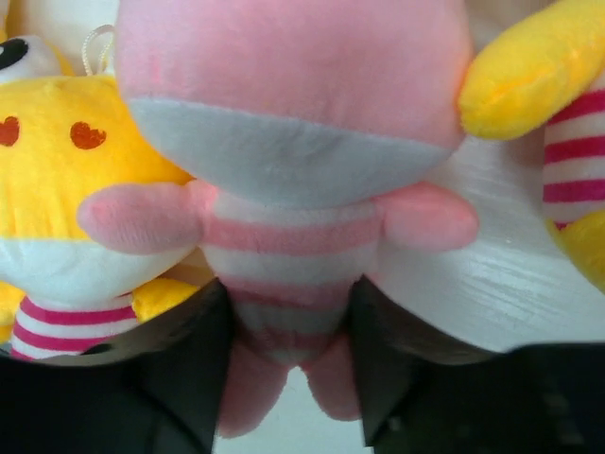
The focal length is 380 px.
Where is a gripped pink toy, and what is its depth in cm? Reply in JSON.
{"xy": [309, 113], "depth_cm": 8.5}
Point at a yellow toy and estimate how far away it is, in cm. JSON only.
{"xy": [539, 76], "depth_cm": 8.5}
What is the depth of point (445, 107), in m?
0.091
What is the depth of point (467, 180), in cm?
15.8
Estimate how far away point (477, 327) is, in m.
0.172
